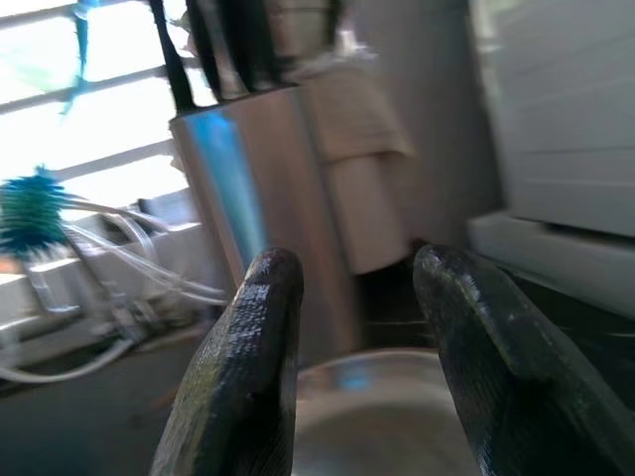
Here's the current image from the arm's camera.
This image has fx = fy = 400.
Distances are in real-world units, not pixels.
Prompt: Measure the straight-line distance from the spot at pixel [355, 333] to the spot at pixel [354, 367].
Response: About 2.0 inches apart.

Prompt: How far back from the lens is the spot at pixel [241, 362]?
Response: The spot at pixel [241, 362] sits about 2.3 inches away.

Prompt: The spot at pixel [330, 51] is how far from the camera?
Response: It's roughly 17.6 inches from the lens.

Prompt: how far apart the spot at pixel [128, 210] and the spot at pixel [241, 362]
Response: I'd say 23.0 inches.

